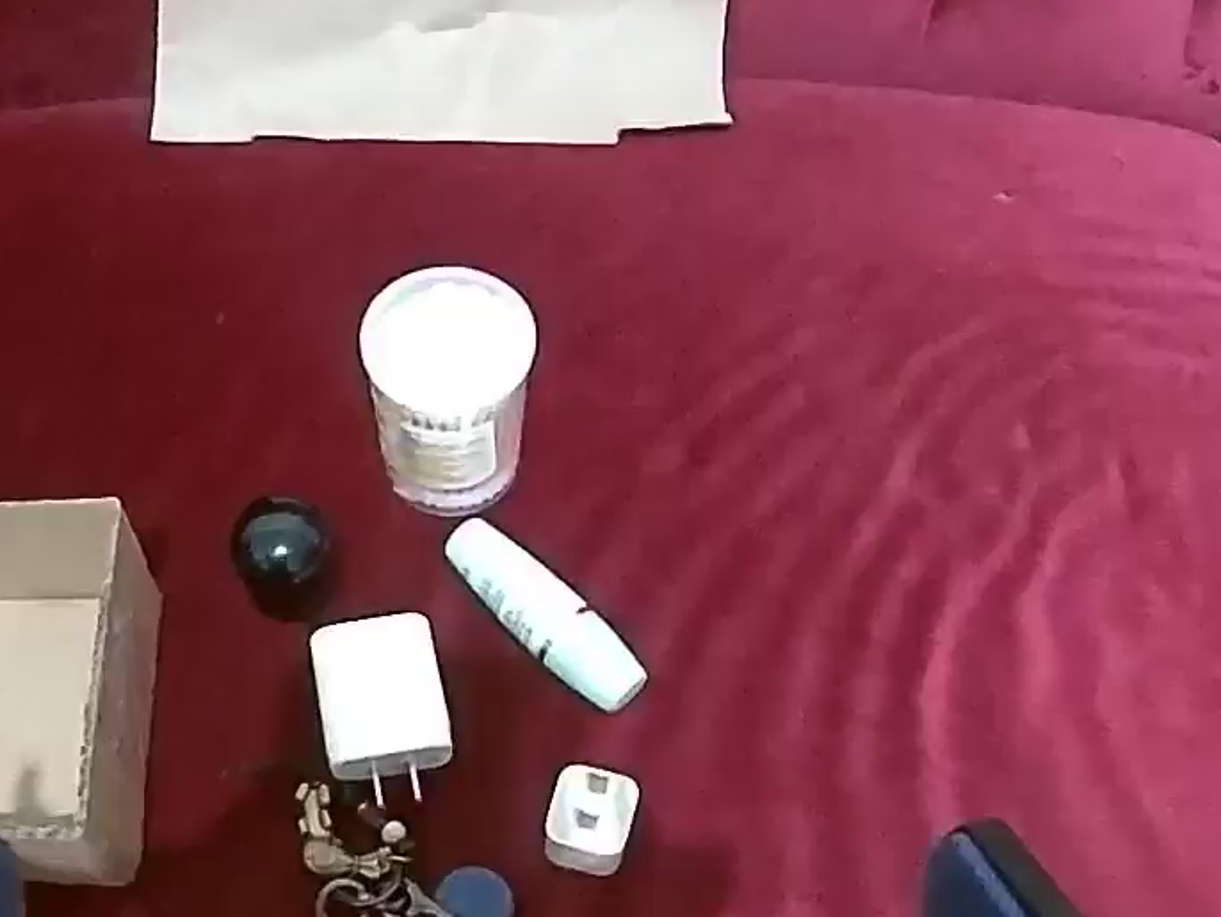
What gripper opening do I need for the white charger at pixel column 376, row 673, in metres? 0.043
How much is the width of the white-lidded cup, in metres? 0.052
The white-lidded cup — how long is it, in metres? 0.093
How far away does the red armchair sit from the point where this was shot, in metres? 0.445
